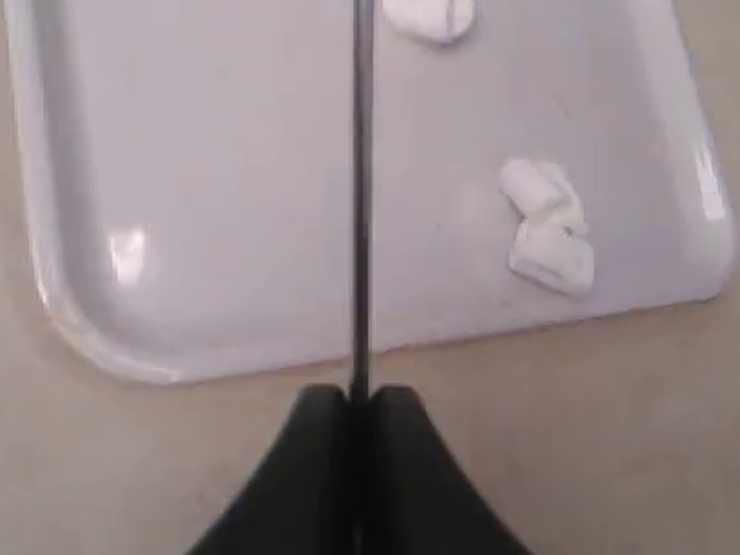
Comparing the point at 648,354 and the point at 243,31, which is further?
the point at 648,354

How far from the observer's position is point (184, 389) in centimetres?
22.3

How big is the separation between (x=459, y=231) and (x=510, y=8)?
0.311 feet

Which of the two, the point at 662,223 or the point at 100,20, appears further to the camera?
the point at 662,223

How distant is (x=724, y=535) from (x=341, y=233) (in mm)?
175

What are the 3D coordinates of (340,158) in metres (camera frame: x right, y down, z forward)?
(-0.009, -0.035, 0.264)

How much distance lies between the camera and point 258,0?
10.29 inches

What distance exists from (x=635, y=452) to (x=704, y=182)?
11.2 cm

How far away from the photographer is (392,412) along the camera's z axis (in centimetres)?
10.8

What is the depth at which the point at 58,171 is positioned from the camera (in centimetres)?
21.5

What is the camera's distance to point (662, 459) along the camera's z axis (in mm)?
310

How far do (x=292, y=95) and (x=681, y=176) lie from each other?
0.168m

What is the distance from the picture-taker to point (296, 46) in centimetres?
26.5

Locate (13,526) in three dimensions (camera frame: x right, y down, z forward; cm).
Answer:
(-7.6, 5.3, 19.6)

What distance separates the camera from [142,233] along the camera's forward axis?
8.88 inches

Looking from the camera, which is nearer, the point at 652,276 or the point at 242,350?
the point at 242,350

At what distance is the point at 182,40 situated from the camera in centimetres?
24.4

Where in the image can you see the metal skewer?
(363, 89)
